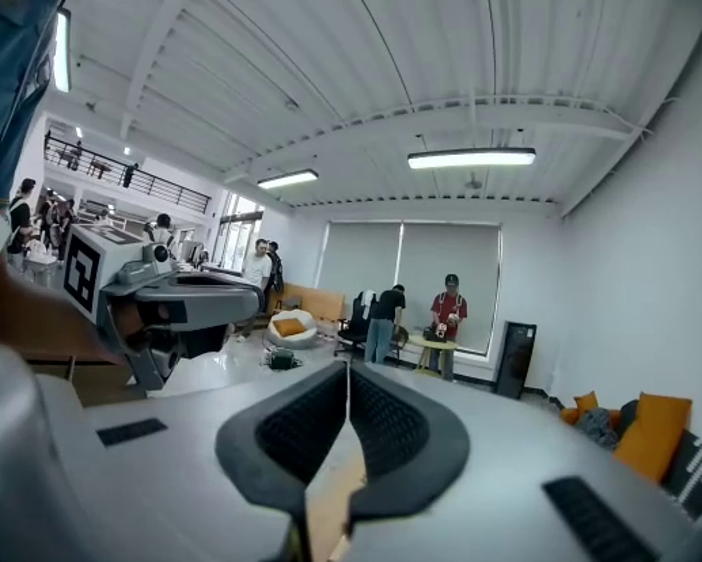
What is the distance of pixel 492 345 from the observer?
2643mm

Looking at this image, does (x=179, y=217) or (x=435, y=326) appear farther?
(x=179, y=217)

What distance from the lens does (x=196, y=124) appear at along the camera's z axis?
66.66 inches

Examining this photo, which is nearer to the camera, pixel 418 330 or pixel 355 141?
pixel 355 141

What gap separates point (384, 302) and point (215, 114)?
310.6cm

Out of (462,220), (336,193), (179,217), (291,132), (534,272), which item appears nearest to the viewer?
(291,132)

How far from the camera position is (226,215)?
6272mm

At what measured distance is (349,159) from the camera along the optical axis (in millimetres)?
2354

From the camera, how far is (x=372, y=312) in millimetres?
2976

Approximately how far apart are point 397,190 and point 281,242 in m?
3.010

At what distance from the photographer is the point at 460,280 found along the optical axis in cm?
304.9

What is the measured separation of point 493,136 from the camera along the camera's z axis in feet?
4.673

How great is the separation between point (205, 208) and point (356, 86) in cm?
787.9

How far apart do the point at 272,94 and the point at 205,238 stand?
6962mm

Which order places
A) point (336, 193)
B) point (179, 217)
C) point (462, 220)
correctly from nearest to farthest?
1. point (462, 220)
2. point (336, 193)
3. point (179, 217)

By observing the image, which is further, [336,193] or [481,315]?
[336,193]

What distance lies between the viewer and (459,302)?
254.7 centimetres

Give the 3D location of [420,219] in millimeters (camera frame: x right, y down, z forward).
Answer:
(1200, -1063, 3355)

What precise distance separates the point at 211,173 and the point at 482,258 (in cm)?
468.9

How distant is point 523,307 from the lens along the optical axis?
96.59 inches

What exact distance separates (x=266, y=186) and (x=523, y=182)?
353.3 cm

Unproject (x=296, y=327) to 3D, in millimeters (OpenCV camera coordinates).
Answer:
(-924, 804, 3423)

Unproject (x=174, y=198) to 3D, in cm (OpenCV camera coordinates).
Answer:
(-652.2, -292.5, 586.1)
